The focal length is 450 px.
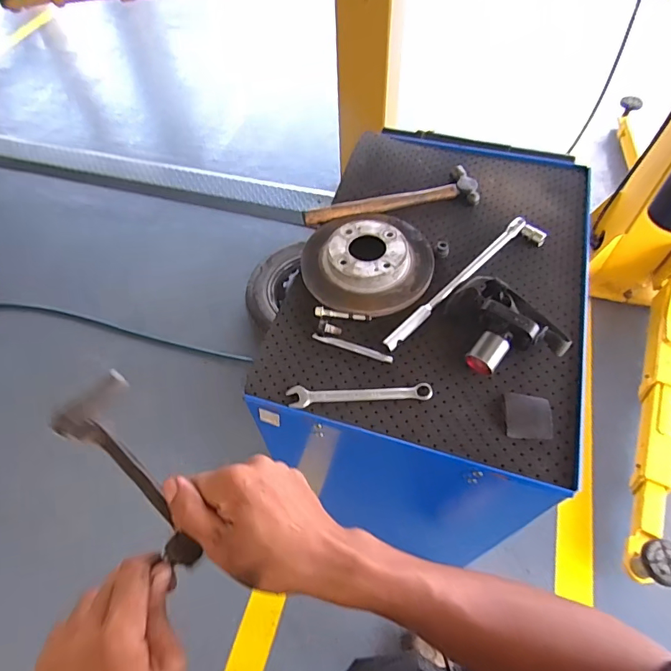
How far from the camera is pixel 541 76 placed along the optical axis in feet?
5.637

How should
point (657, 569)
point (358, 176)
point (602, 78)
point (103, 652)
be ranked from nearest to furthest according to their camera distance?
point (103, 652) → point (358, 176) → point (657, 569) → point (602, 78)

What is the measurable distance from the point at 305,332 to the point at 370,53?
124.0 cm

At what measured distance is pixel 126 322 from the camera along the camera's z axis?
2.283 metres

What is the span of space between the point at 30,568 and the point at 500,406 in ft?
7.843

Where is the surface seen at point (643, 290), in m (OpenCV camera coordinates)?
(1.292, -0.186, 1.896)

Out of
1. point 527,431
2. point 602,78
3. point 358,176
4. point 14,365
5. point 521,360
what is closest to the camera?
point 527,431

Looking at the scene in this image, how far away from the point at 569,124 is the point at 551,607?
1.858 meters

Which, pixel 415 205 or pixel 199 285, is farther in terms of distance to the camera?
pixel 199 285

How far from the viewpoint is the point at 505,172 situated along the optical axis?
0.910 metres

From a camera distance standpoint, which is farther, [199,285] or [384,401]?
[199,285]

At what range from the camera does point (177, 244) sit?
7.448 feet

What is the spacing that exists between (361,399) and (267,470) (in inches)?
12.58

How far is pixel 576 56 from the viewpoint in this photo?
1.582 meters

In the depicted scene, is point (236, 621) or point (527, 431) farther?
point (236, 621)

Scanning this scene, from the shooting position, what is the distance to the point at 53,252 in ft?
7.207

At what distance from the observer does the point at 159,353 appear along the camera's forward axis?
190.8 centimetres

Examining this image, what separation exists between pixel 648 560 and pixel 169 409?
176.7 centimetres

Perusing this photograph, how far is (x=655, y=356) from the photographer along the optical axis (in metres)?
1.677

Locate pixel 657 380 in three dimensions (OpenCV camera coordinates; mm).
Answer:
(1160, 160, 1629)

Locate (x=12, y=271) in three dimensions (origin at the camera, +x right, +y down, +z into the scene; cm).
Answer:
(-155.0, -30.9, 217.3)

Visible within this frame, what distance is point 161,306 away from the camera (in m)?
2.267

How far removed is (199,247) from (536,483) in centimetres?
200.4
